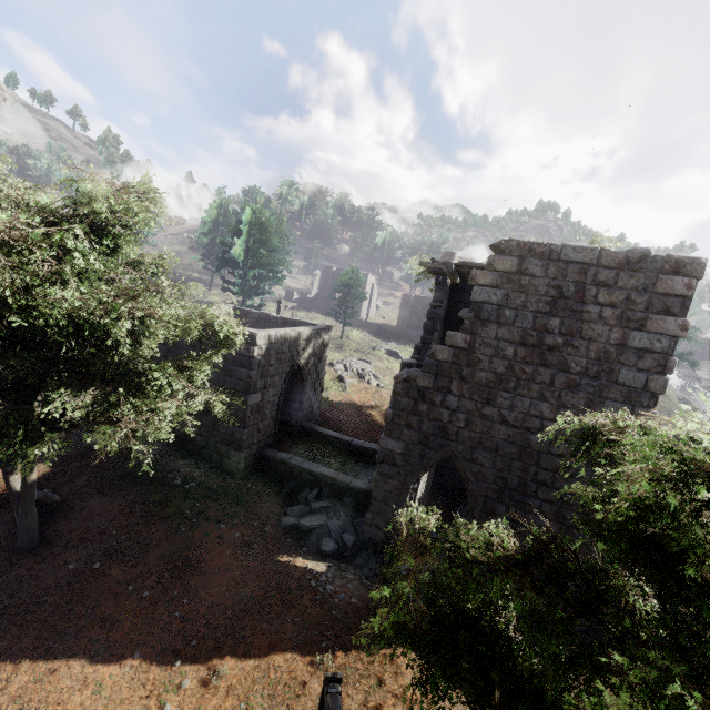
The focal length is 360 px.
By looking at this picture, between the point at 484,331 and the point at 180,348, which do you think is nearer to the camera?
the point at 484,331

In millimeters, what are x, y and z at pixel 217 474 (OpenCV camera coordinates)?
(-4773, 4155, 12367)

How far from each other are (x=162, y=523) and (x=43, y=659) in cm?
346

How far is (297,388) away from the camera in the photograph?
609 inches

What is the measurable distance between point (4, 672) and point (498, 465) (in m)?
10.5

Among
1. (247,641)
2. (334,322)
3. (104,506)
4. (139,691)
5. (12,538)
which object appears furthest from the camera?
(334,322)

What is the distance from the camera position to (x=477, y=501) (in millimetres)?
9516

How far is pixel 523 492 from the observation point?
9141mm

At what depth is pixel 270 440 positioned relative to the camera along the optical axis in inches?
548

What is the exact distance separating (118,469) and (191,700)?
705 cm

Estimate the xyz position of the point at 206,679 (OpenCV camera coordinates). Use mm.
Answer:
(-2785, 6102, 6676)

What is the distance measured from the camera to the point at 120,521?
30.7 ft

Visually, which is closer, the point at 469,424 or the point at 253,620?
the point at 253,620

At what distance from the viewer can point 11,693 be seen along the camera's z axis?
5770mm

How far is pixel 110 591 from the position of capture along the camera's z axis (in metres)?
7.61

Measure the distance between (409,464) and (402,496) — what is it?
3.26 feet

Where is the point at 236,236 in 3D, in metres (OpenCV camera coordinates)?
(-9.25, -9.25, 27.80)

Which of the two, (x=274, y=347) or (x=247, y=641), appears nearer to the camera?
(x=247, y=641)

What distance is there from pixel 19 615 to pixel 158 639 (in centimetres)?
265

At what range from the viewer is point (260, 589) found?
27.9 feet

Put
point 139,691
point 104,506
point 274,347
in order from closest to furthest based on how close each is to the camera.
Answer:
point 139,691 → point 104,506 → point 274,347

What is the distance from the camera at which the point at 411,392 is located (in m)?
9.90

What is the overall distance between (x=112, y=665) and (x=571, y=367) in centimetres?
1112
